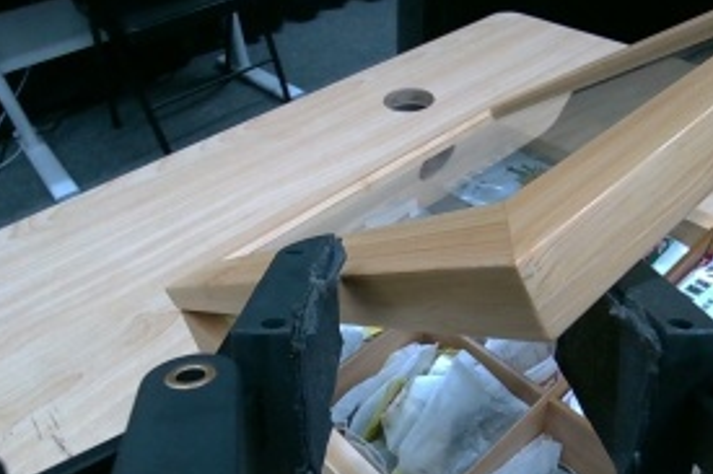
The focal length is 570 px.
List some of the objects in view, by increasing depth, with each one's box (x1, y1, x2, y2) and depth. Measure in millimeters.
1. tea bag: [332, 342, 438, 438], 226 mm
2. tea bag: [381, 368, 446, 451], 228 mm
3. tea bag: [485, 337, 557, 386], 243 mm
4. tea bag: [340, 324, 366, 363], 255 mm

